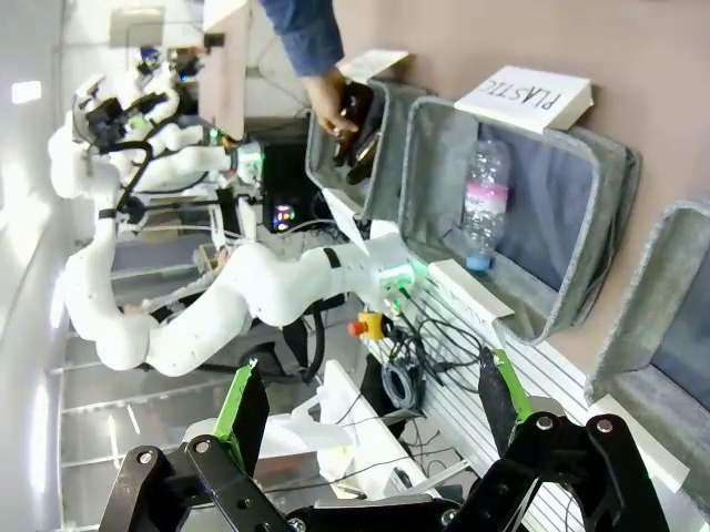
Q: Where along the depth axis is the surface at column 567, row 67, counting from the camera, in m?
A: It's 0.358 m away.
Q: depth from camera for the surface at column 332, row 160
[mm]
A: Its depth is about 694 mm.
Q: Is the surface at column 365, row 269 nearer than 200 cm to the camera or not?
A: yes
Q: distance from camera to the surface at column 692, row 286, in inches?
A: Around 10.6 in.
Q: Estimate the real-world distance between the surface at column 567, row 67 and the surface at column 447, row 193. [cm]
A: Just about 23.1 cm.
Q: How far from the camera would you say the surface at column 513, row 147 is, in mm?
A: 440 mm.
